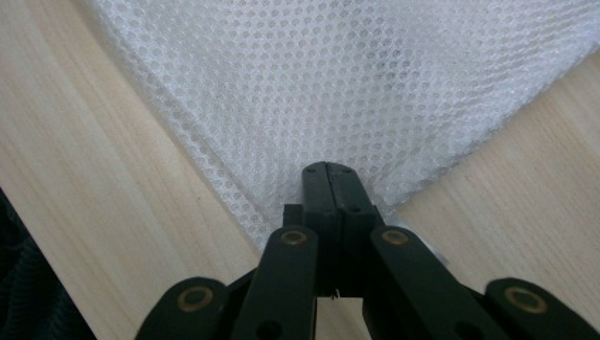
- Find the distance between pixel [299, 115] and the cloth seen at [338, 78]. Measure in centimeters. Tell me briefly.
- ~1.8 cm
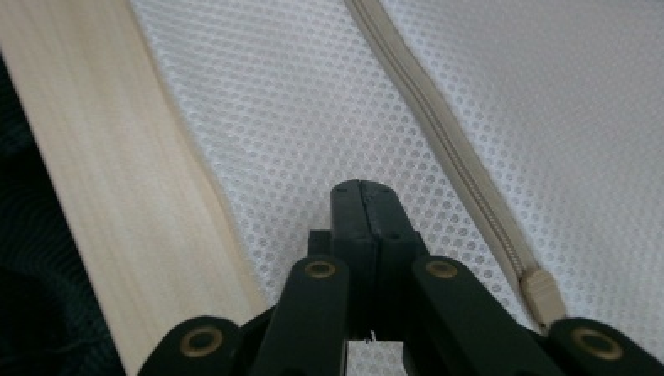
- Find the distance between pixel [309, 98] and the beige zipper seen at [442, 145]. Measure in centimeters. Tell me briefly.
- ~5.2 cm
